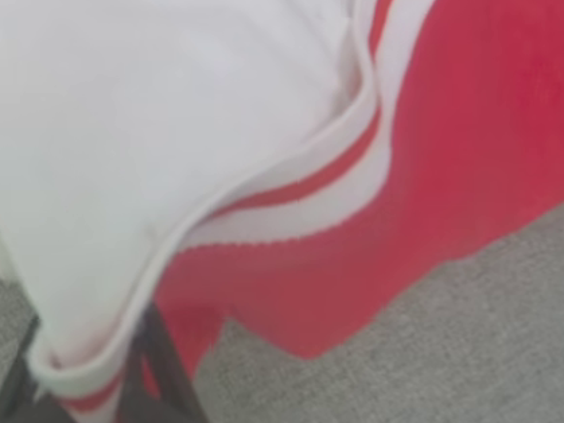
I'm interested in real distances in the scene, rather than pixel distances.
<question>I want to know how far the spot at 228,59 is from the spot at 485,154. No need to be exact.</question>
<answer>64 mm</answer>
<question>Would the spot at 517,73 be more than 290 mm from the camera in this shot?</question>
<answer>no</answer>
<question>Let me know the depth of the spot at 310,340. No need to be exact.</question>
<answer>159 mm</answer>
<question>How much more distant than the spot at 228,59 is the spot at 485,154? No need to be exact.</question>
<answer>26 mm</answer>
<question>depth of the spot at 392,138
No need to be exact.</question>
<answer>156 mm</answer>
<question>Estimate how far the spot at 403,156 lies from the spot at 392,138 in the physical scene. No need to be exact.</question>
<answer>5 mm</answer>
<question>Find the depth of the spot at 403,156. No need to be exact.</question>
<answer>157 mm</answer>
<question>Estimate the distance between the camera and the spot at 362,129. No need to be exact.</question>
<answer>142 mm</answer>
